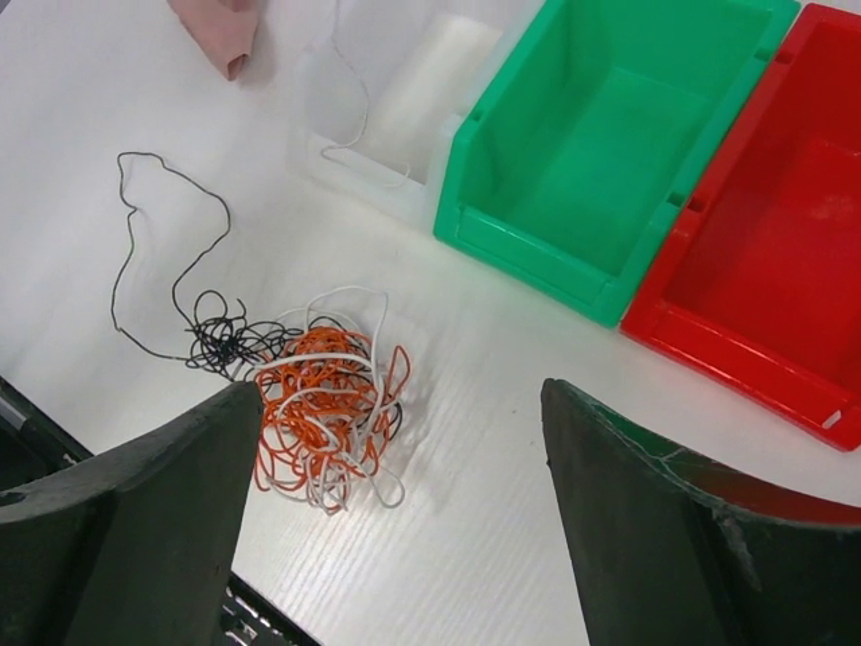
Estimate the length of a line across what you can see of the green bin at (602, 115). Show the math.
True span ≈ 11.9 cm
Opposite edges: (509, 57), (701, 170)
Apparent span = √((701 − 509)² + (170 − 57)²) = 223 px
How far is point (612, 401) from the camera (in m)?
0.33
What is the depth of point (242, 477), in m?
0.13
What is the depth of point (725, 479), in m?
0.08
